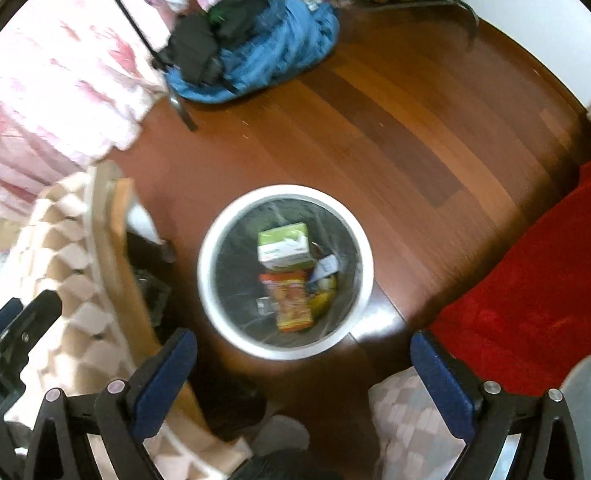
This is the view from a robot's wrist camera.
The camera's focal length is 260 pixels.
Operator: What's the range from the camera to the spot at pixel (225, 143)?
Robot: 30.8 inches
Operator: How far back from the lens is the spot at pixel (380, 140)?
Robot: 26.8 inches
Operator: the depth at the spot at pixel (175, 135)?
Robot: 33.5 inches
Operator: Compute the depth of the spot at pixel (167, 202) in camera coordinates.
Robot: 30.4 inches
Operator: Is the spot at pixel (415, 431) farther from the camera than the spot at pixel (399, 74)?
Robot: no
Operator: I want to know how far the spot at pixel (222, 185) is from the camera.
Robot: 29.2 inches
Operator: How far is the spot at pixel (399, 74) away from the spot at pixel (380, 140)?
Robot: 13.1 inches
